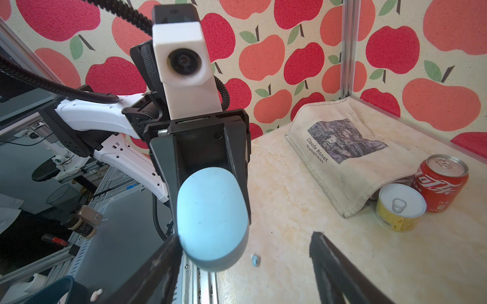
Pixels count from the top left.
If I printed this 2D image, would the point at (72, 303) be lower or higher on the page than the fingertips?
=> Lower.
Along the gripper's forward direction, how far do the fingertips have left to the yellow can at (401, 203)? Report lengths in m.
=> 0.206 meters.
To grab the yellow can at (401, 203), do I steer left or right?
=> Right.
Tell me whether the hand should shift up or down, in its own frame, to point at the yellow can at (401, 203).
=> Down.
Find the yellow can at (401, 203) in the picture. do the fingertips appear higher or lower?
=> Lower.
